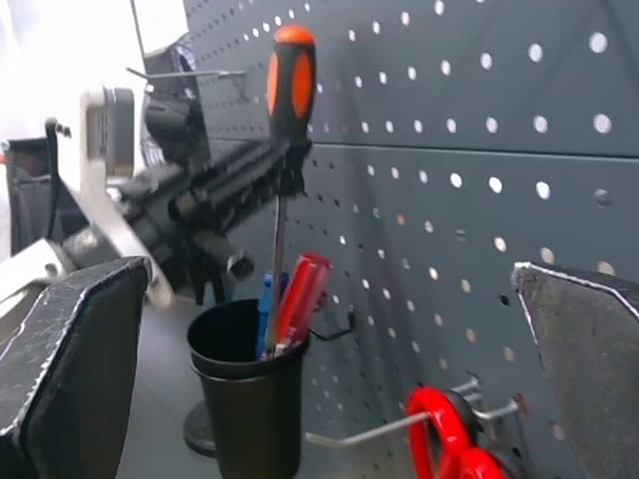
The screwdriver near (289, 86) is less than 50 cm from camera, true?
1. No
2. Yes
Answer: 2
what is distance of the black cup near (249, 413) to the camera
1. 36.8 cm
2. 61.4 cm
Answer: 1
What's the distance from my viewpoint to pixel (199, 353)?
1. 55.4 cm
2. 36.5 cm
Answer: 2
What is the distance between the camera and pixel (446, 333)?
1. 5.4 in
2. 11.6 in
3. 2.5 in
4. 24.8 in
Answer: 2
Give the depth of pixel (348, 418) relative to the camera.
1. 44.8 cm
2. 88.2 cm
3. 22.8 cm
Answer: 1
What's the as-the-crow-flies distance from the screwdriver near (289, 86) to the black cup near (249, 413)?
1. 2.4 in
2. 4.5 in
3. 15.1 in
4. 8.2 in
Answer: 4
